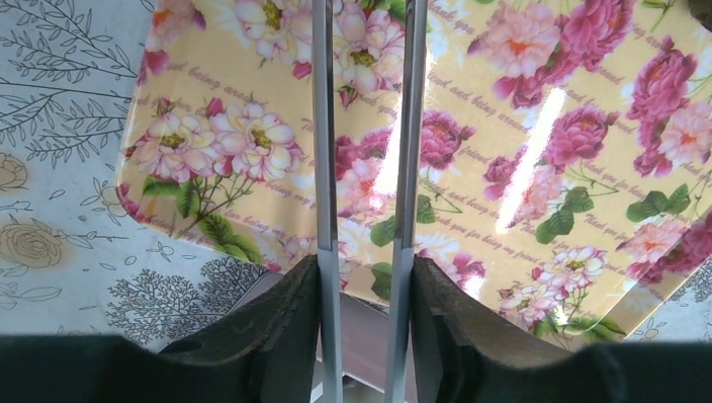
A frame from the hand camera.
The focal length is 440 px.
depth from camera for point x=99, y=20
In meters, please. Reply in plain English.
Relative to the camera, point x=99, y=20 sits at a depth of 0.169 meters.

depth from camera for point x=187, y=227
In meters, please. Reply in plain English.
Relative to the camera, point x=187, y=227 sits at a depth of 0.201 meters.

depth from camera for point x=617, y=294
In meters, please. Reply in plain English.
Relative to the camera, point x=617, y=294 sits at a depth of 0.258 meters.

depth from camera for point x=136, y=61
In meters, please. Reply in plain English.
Relative to the camera, point x=136, y=61 sits at a depth of 0.177 meters.

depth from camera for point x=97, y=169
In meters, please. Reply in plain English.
Relative to the camera, point x=97, y=169 sits at a depth of 0.198 meters.

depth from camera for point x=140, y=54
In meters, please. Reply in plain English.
Relative to the camera, point x=140, y=54 sits at a depth of 0.176 meters.

